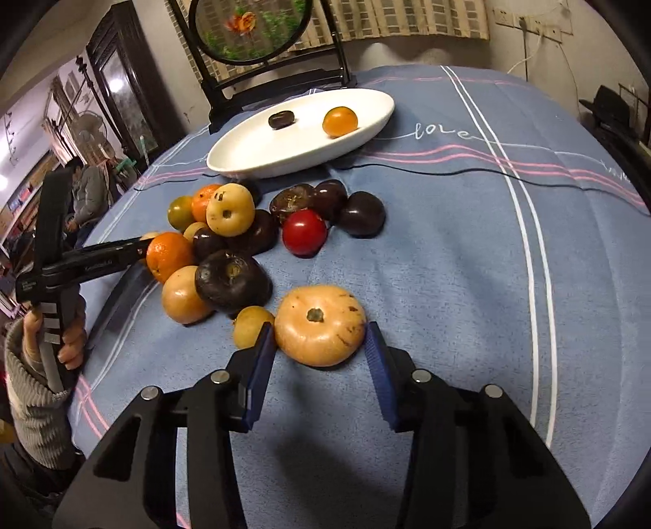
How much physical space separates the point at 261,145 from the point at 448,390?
35.7 cm

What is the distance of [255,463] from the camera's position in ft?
0.316

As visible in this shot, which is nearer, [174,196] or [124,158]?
[174,196]

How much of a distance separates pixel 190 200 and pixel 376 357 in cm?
24.0

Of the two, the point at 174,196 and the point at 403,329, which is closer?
the point at 403,329

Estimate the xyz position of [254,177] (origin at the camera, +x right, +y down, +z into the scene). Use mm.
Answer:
(-69, -89, 235)

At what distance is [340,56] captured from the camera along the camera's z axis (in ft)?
1.212

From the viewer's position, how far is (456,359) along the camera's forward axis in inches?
4.02

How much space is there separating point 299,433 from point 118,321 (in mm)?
216

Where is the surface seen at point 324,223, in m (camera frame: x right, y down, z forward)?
(0.001, -0.028, 0.166)

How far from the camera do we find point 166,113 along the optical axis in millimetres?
1172

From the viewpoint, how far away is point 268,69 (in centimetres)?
42.2

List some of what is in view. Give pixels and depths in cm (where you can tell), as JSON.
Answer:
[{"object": "red tomato", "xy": [304, 232], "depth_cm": 16.0}, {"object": "person", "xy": [87, 191]}, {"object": "flat orange fruit", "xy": [320, 321], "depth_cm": 11.0}, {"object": "black framed screen", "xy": [252, 36]}]

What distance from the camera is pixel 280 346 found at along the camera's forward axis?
11.6 centimetres

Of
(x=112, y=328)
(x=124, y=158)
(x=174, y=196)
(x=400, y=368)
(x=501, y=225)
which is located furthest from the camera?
(x=124, y=158)

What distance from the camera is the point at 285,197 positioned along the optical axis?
19.2cm

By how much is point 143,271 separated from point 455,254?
0.285 m

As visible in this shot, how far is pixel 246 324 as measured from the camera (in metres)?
0.126
